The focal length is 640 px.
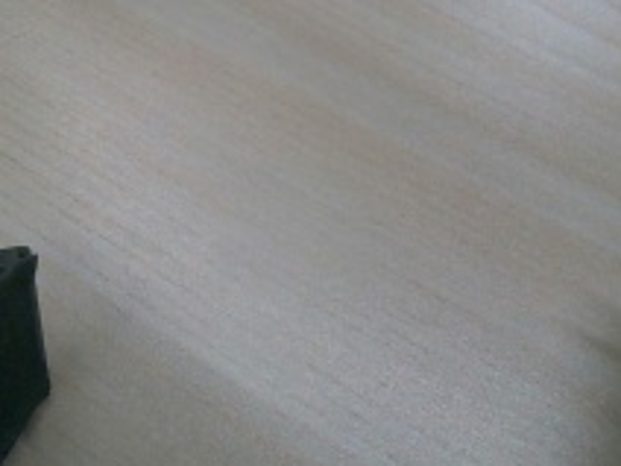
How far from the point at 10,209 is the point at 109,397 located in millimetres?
39

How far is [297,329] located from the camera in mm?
102

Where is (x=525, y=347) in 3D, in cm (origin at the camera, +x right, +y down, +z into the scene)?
(3.4, 1.8, 10.2)

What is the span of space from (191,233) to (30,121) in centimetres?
3.9

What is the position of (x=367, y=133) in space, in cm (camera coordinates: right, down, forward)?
(1.1, -1.9, 11.9)

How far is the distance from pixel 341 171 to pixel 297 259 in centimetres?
1.9

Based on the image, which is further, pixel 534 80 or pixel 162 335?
pixel 534 80

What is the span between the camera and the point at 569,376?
10.0cm

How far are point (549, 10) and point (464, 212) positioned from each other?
0.176 ft

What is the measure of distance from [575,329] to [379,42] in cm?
6.6

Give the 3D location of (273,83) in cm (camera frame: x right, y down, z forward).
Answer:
(-0.7, -2.9, 12.3)

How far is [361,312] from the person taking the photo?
0.104 m

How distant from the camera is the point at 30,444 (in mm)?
92

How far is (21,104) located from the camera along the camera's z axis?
119 millimetres

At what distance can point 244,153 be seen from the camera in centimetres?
11.6

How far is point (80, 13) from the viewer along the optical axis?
130mm

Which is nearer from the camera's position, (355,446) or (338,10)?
(355,446)

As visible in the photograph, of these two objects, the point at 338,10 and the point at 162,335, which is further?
the point at 338,10

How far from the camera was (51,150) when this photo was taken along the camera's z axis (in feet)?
0.377

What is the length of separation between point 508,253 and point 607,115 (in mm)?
37

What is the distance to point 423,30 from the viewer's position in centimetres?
13.0
